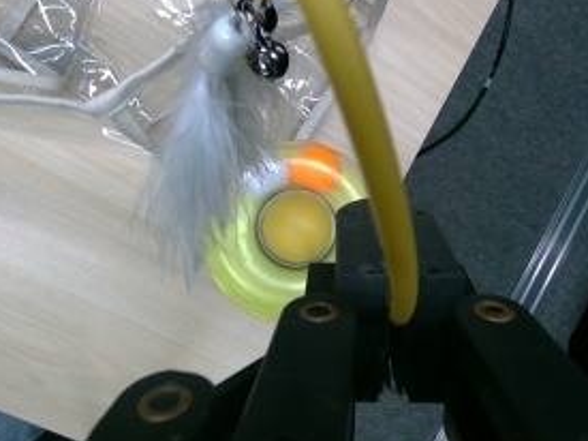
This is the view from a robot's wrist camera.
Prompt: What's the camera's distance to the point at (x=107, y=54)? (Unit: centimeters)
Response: 39.4 centimeters or so.

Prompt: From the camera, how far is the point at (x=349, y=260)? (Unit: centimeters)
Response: Its depth is about 8.8 centimeters.

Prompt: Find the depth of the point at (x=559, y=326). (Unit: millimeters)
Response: Maybe 1191 millimeters.

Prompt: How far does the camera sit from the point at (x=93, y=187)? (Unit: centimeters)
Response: Approximately 39.8 centimeters.

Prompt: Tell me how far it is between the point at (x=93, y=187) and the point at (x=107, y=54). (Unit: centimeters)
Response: The distance is about 11.0 centimeters.

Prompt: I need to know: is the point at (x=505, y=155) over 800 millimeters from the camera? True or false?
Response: True

